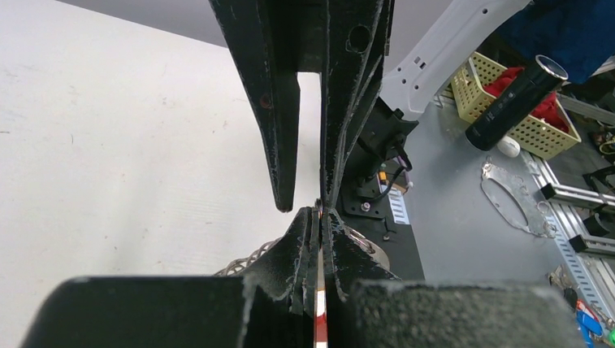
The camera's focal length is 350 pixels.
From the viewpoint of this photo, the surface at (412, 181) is 24 inches away.
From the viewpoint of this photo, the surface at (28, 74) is 19 inches away.
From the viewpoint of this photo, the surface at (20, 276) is 14 inches away.
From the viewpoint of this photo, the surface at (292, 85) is 7 inches away.
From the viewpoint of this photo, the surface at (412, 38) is 30 inches away.
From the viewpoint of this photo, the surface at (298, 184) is 21 inches away.
